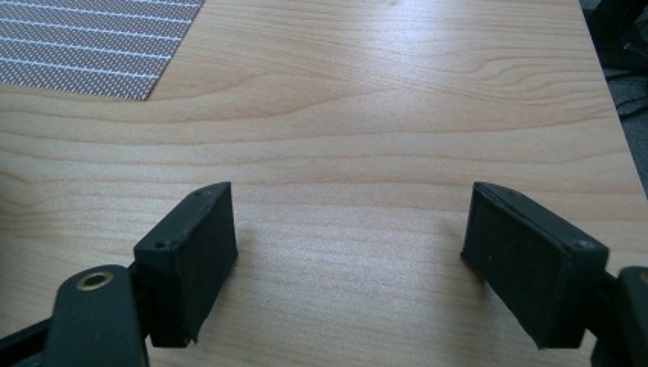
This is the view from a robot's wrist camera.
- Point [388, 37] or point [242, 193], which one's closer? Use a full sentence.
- Between point [242, 193] and point [388, 37], the one that comes first in depth is point [242, 193].
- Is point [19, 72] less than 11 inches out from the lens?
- Yes
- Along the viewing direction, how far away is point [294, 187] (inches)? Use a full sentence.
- From where the picture was taken, point [294, 187] is about 4.6 inches away.
